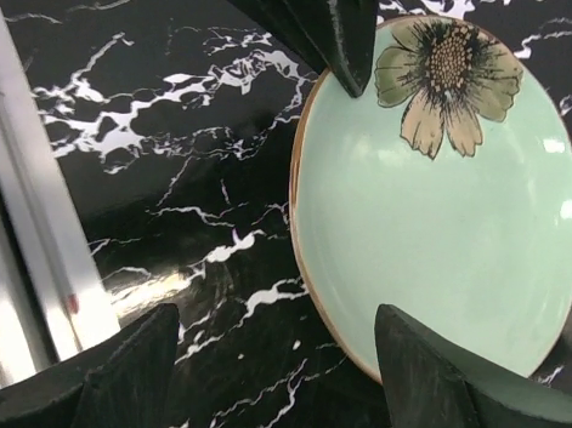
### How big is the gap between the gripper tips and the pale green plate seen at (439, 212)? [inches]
5.5 inches

